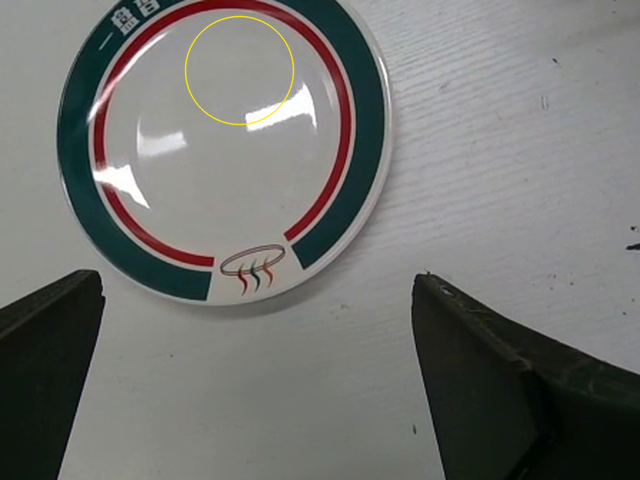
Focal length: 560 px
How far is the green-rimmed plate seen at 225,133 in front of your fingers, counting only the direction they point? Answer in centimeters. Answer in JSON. {"answer_cm": 14.5}
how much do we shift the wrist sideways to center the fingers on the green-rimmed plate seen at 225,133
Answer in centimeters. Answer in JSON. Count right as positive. {"right_cm": -2.2}
